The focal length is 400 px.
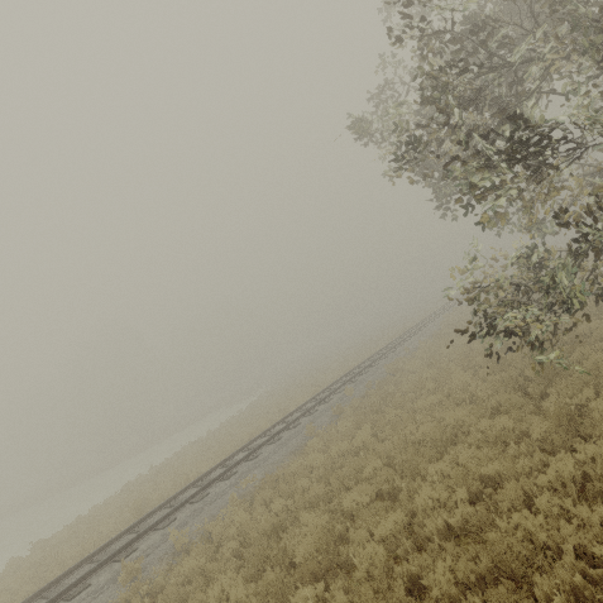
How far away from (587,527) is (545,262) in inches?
264

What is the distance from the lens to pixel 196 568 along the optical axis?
8540 millimetres

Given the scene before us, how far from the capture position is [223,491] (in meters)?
12.6

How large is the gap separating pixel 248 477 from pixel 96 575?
4.35 metres

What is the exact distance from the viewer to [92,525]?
56.1 feet

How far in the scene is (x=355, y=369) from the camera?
23.8 meters

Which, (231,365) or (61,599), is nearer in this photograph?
(61,599)

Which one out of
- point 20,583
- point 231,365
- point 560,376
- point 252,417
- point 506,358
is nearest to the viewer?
point 560,376

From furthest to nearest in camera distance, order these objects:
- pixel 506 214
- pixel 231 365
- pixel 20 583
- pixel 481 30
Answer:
pixel 231 365 → pixel 20 583 → pixel 481 30 → pixel 506 214

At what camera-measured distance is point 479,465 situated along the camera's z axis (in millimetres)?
7047

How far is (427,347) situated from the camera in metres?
20.5

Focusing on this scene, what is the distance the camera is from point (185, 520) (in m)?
11.5

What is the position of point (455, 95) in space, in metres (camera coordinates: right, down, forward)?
(2.42, -3.20, 6.24)

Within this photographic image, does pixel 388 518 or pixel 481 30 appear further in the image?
pixel 481 30

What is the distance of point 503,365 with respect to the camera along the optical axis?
37.3 ft

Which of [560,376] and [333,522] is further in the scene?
[560,376]
